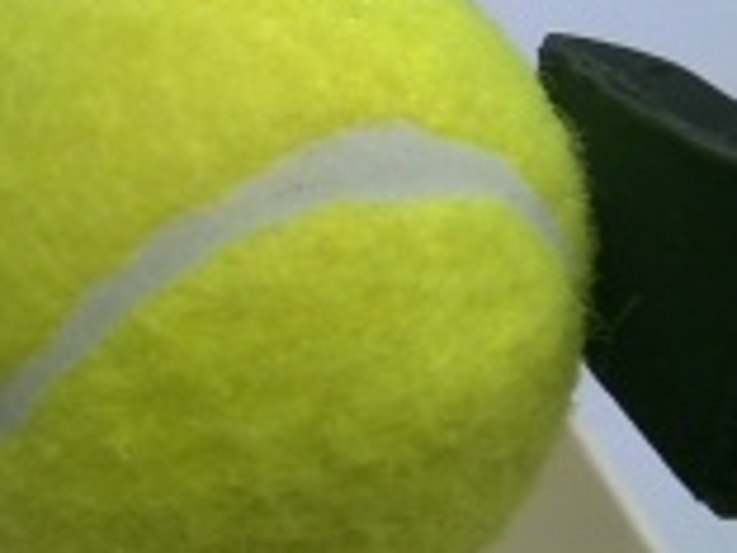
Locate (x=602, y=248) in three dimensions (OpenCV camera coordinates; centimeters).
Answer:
(2.2, -0.3, 10.6)

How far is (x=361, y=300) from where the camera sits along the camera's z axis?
0.249 ft

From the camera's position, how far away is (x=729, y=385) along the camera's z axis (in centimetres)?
9.2

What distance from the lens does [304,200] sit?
0.245ft

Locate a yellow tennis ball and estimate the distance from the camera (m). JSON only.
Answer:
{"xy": [196, 276], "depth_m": 0.073}

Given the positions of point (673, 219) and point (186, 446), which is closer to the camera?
point (186, 446)

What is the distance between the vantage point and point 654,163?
9.9 centimetres

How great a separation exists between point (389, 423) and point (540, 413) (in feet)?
0.055

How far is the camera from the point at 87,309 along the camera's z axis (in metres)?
0.073

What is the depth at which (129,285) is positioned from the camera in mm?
73

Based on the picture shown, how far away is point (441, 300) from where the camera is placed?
79 millimetres

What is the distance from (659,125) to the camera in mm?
98

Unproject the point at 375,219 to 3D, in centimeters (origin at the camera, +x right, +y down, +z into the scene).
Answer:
(0.0, -0.4, 7.7)

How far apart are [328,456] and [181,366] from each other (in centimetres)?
1.3

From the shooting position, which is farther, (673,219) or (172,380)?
(673,219)

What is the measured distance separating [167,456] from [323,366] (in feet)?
0.043
